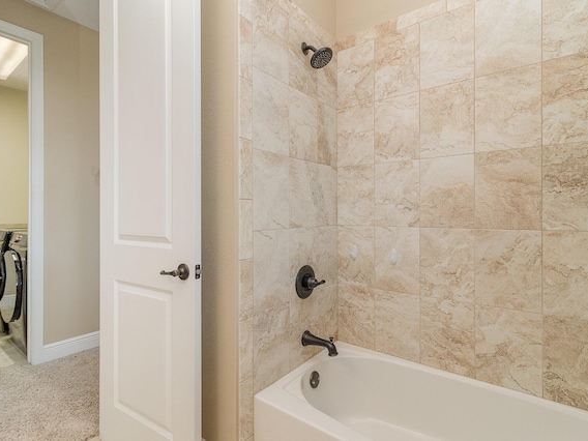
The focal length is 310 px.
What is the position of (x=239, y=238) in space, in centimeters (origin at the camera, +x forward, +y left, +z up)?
(128, 22, -7)

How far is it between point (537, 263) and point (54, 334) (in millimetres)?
3222

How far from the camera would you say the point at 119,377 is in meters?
1.49

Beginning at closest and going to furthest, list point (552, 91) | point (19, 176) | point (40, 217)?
point (552, 91) < point (40, 217) < point (19, 176)

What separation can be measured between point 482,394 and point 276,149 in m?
1.46

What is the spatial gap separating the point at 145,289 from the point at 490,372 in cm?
160

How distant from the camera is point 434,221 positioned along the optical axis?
1535 millimetres

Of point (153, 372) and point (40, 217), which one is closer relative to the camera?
point (153, 372)

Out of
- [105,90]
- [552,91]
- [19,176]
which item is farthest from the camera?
[19,176]

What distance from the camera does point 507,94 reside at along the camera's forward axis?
1333 millimetres

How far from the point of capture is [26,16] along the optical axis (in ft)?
7.79

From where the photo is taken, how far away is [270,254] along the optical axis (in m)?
1.42

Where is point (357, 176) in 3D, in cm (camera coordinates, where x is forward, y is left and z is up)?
(180, -37, 26)

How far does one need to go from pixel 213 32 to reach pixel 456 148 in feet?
4.01

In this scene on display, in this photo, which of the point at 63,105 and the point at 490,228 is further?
the point at 63,105

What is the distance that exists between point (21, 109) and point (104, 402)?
4.38 metres

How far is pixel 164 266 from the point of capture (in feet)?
4.28

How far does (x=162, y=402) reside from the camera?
1322mm

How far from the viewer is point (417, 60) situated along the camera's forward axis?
1565 millimetres

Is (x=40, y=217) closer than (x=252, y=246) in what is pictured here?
No

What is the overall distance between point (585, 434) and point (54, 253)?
10.9 ft

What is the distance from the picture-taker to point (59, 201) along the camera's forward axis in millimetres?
2531

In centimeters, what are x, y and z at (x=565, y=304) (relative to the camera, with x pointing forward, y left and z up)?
(123, -111, -34)
